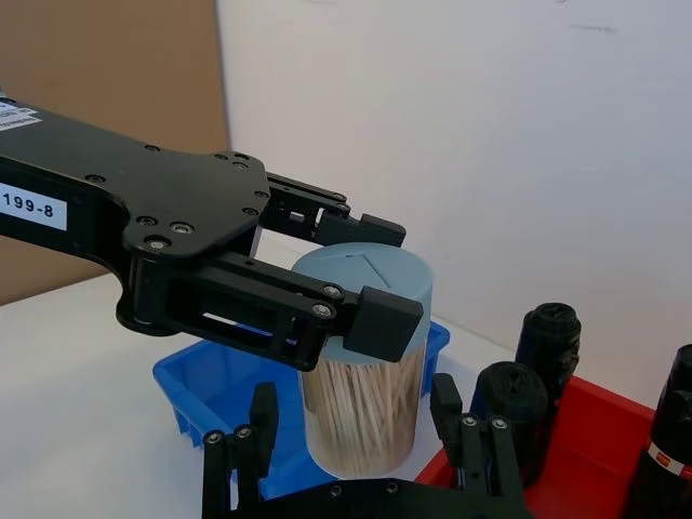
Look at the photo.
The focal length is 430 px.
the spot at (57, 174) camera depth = 11.2 centimeters.
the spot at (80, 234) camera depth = 12.0 centimeters.
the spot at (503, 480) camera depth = 12.1 centimeters.
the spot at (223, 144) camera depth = 78.9 centimeters.
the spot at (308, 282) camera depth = 11.5 centimeters.
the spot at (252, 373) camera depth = 46.7 centimeters.
